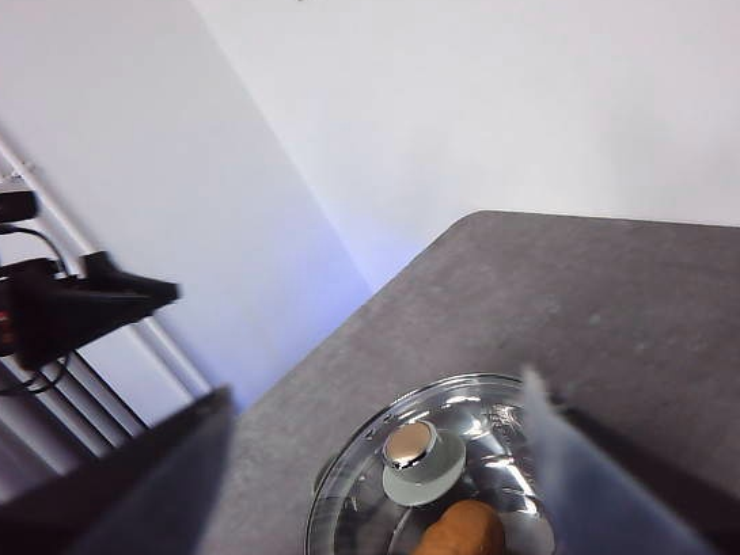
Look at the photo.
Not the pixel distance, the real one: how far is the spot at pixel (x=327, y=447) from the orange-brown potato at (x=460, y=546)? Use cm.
35.8 centimetres
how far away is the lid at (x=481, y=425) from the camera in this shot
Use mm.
546 millimetres
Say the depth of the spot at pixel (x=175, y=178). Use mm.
1504 millimetres
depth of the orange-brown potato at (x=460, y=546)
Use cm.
46.9 centimetres
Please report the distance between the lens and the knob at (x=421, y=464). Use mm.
444 millimetres
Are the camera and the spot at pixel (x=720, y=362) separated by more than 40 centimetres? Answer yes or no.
Yes
